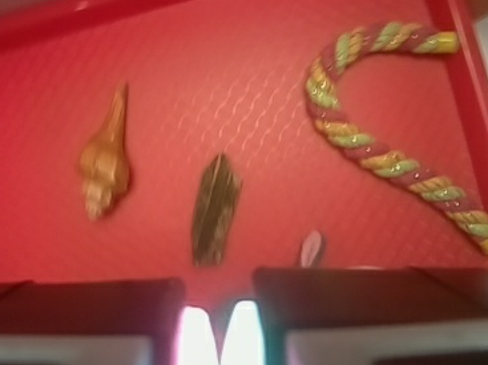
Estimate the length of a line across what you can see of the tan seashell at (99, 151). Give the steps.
Physical span ≈ 2.5 cm
Opposite edges: (81, 152), (123, 151)
Span in pixels = √((123 − 81)² + (152 − 151)²) = 42 px
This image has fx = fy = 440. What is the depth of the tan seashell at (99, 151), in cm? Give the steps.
Distance = focal length × physical span ÷ span in pixels = 440 × 2.5 ÷ 42 = 26.2 cm
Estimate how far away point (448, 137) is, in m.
0.261
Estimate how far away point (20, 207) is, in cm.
28.3
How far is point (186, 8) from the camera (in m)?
0.278
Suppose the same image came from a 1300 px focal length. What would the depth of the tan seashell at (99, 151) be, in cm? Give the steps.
Distance = focal length × physical span ÷ span in pixels = 1300 × 2.5 ÷ 42 = 77.4 cm
